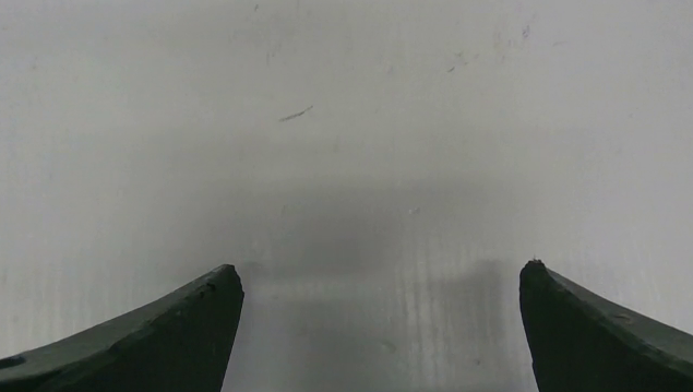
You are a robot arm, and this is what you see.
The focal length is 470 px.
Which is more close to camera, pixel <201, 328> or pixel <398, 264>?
Pixel <201, 328>, I think.
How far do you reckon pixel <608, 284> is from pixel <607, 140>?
Roughly 5.7 cm in a straight line.
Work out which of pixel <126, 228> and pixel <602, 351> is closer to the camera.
Pixel <602, 351> is closest.
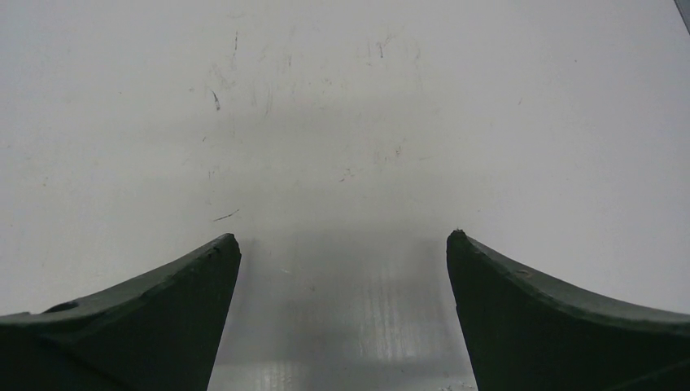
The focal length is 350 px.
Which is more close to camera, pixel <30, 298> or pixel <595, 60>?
Pixel <30, 298>, I think.
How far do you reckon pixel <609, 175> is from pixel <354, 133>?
Roughly 14.7 cm in a straight line.
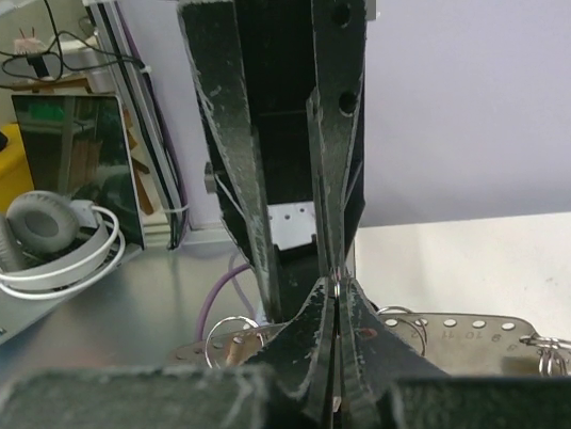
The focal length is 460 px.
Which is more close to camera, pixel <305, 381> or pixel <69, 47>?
Pixel <305, 381>, I think.
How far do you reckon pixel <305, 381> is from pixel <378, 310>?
Roughly 51.6 cm in a straight line.
